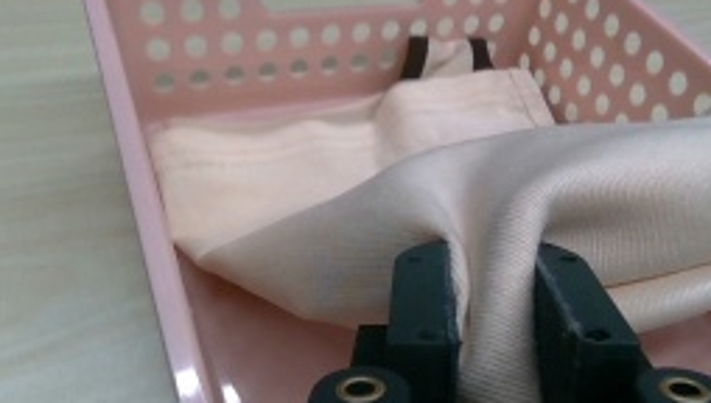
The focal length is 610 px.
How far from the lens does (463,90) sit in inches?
11.66

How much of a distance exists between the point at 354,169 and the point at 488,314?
0.187 metres

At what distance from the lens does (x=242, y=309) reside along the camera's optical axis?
22.0 cm

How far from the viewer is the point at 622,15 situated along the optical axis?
26.0 cm

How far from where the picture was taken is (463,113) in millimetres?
289

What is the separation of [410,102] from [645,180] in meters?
0.187

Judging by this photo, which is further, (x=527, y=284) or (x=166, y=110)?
(x=166, y=110)

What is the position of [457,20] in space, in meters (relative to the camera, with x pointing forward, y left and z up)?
(0.308, -0.052, 0.090)

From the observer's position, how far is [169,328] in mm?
121

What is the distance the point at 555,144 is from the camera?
121 millimetres

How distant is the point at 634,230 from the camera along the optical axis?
0.105 m

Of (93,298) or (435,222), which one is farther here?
(93,298)

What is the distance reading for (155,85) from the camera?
0.277 metres

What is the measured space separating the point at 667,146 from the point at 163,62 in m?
0.218

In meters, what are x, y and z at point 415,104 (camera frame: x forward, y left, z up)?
(0.285, -0.029, 0.044)

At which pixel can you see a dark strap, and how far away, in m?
[482,57], 0.314 m

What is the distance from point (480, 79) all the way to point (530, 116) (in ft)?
0.101
